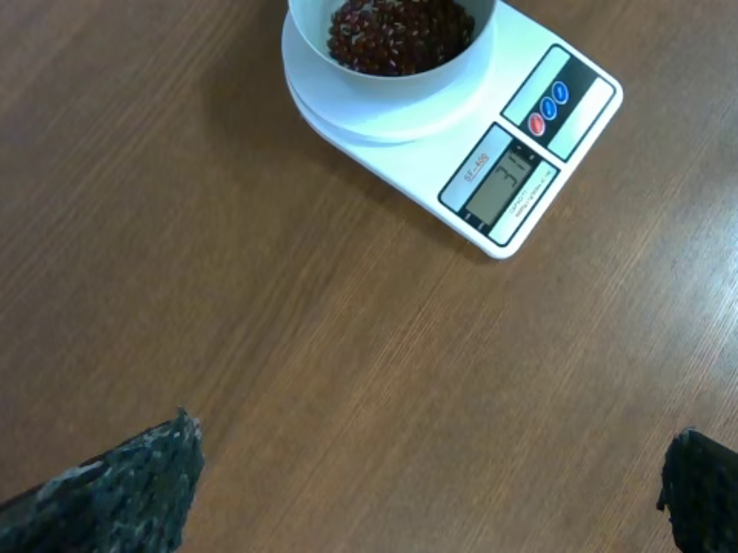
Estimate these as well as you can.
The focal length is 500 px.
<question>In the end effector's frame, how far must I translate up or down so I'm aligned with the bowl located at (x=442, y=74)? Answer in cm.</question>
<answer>up: 5cm</answer>
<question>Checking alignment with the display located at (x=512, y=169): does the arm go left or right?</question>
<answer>right</answer>
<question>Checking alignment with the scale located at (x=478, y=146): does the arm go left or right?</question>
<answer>right</answer>
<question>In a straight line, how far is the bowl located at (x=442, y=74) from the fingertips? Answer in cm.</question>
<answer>about 24cm</answer>
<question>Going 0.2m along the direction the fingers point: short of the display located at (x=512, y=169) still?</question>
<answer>yes</answer>
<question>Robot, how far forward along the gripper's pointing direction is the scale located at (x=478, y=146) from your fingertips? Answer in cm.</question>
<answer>about 26cm</answer>
